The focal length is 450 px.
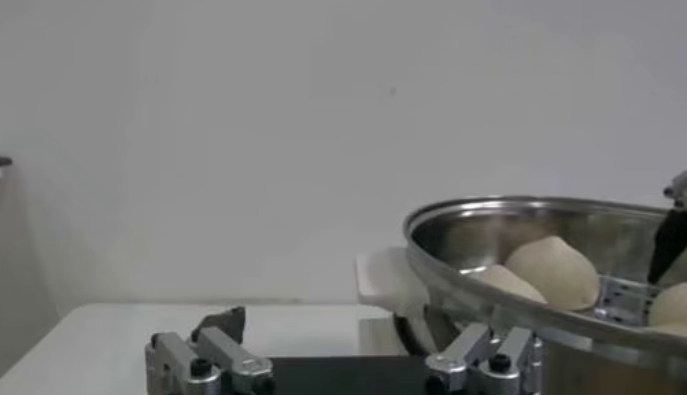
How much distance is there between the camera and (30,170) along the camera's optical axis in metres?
0.621

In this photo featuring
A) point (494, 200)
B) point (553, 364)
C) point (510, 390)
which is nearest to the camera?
point (510, 390)

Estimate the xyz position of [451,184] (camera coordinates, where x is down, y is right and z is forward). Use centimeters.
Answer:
(-1.9, 15.8, 67.6)

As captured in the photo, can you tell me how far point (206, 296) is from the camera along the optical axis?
2.229 ft

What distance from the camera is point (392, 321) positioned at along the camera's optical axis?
339mm

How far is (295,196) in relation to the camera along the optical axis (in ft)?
2.166

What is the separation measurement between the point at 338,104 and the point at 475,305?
0.441 metres

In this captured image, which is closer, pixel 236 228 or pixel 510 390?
pixel 510 390

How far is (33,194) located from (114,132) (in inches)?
6.14

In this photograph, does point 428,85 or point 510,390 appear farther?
point 428,85

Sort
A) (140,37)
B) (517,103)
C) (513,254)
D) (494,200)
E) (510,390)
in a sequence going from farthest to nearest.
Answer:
(517,103) → (140,37) → (494,200) → (513,254) → (510,390)

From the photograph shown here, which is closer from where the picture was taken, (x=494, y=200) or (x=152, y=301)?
(x=494, y=200)

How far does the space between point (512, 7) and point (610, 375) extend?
554mm

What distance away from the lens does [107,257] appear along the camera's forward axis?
655 mm

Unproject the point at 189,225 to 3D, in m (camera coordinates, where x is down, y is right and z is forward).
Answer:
(0.042, -0.229, 0.656)

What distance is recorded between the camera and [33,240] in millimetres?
641

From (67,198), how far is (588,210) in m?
0.665

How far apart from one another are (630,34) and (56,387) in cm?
85.3

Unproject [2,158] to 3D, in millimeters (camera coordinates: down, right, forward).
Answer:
(-56, -488, 608)

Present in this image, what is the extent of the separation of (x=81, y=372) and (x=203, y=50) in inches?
17.05

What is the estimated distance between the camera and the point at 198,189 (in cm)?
64.6

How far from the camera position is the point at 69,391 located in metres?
0.460

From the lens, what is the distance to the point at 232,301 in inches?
26.88
